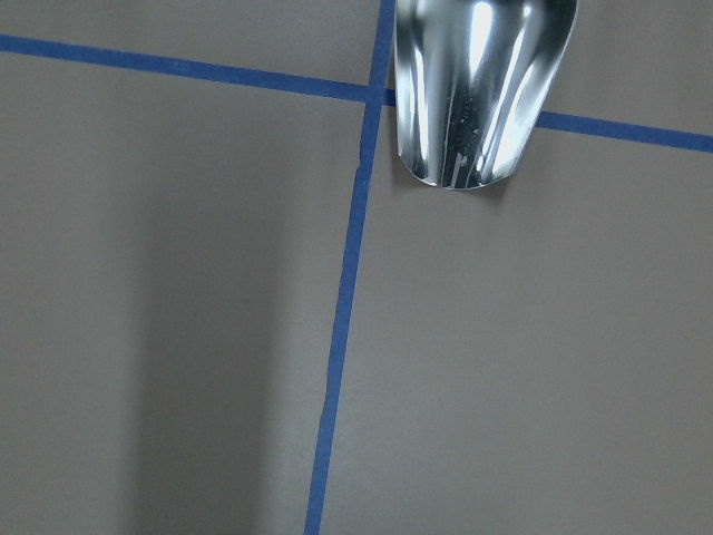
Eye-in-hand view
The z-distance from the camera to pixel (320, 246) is 32 centimetres.
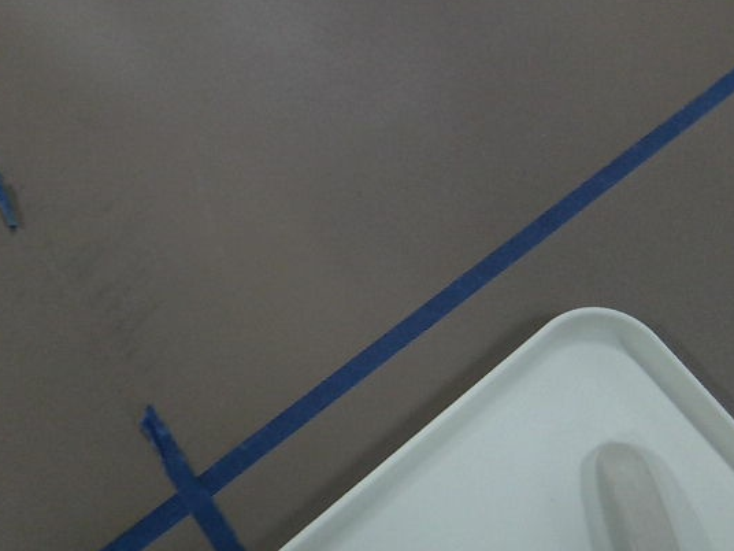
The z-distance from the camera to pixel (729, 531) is 26 centimetres.
